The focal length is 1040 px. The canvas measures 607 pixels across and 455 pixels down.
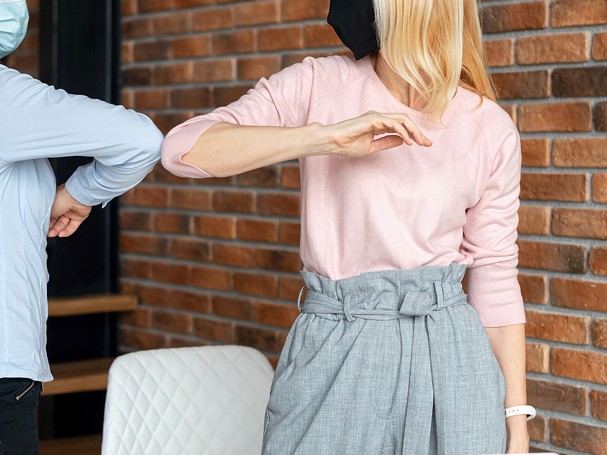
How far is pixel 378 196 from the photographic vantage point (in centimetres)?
167

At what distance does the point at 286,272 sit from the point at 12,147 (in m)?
1.48

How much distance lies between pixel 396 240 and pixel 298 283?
4.28 feet

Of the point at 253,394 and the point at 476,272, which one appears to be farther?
the point at 253,394

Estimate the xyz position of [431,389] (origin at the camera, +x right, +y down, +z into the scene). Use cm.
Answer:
(20, 25, 165)

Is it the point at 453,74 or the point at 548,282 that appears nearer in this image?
the point at 453,74

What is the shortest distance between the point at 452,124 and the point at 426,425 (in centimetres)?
48

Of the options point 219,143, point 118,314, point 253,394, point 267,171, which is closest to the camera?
point 219,143

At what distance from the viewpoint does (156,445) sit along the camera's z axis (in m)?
2.22

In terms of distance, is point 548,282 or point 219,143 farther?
point 548,282

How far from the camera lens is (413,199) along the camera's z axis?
1.67 m

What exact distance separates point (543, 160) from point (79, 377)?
1614 mm

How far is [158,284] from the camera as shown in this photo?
11.4 ft

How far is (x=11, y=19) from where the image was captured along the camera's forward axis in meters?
1.74

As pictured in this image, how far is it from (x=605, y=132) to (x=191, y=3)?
59.7 inches

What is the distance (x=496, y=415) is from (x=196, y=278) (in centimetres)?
174

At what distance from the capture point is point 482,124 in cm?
173

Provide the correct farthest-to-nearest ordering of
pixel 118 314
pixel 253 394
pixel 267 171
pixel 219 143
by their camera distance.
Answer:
pixel 118 314, pixel 267 171, pixel 253 394, pixel 219 143

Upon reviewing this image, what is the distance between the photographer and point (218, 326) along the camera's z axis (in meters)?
3.23

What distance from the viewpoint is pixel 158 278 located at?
3.46 m

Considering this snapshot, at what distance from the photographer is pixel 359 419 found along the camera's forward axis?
5.39 ft

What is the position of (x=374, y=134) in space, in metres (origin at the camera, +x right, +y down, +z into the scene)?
(0.11, -0.14, 1.58)

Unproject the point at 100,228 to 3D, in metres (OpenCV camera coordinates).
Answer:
(-0.69, 0.00, 3.53)
